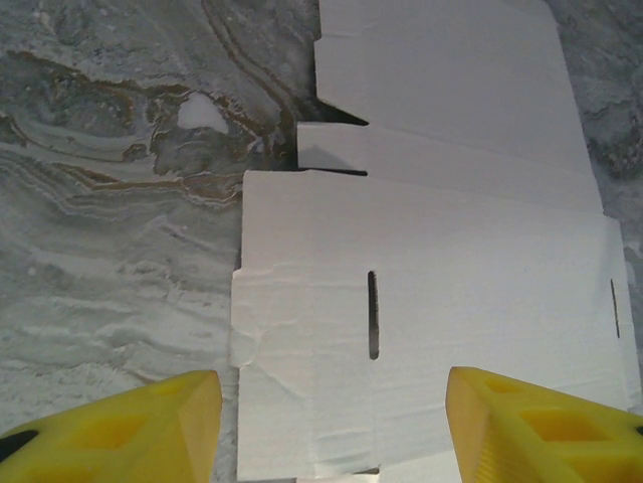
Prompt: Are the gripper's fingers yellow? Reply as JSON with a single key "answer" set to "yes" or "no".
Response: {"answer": "yes"}

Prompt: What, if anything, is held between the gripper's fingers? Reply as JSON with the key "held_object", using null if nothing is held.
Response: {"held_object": null}

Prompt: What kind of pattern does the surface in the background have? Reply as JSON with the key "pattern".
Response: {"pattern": "marble-like swirls and veins"}

Prompt: Which sits further from the lens, pixel (96, 115) or pixel (496, 192)? Tell me briefly.
Response: pixel (496, 192)

Prompt: What's the depth to the narrow slit seen at (373, 314)? Tell me briefly.
Response: Its depth is about 18.2 centimeters.

Prompt: Give me the depth of pixel (5, 122). Tell me briefly.
Response: 13.7 centimeters, roughly.

